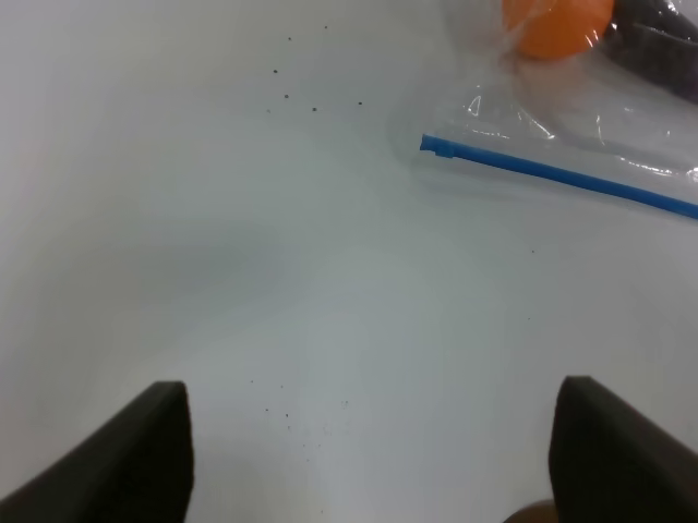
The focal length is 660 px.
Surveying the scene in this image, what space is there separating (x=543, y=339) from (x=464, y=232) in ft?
0.287

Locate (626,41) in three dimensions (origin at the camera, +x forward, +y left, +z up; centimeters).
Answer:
(52.0, -21.1, 17.4)

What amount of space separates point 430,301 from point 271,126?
7.05 inches

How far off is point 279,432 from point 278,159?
0.645 ft

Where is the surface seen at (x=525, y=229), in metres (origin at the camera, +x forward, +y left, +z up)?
(0.431, -0.111, 0.023)

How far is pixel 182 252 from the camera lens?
411 millimetres

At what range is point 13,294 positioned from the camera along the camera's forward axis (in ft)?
1.276

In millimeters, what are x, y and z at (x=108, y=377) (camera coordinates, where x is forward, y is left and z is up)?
(360, 133, -61)

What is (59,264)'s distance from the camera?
15.83 inches

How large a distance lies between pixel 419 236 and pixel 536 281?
7.7cm

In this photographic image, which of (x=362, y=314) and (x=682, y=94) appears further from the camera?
(x=682, y=94)

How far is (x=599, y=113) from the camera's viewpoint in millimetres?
495

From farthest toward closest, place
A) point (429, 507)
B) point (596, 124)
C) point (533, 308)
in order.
point (596, 124) → point (533, 308) → point (429, 507)

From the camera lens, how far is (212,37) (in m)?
0.525

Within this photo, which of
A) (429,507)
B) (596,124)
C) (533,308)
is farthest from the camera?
(596,124)

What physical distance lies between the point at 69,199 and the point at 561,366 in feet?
1.052

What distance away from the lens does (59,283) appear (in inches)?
15.53

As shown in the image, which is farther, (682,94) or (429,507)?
(682,94)

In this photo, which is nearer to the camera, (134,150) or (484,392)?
(484,392)

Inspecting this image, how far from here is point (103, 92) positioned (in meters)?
0.486

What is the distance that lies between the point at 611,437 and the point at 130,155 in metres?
0.416

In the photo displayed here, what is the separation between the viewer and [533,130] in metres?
0.485

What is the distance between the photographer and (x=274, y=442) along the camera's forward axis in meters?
0.341
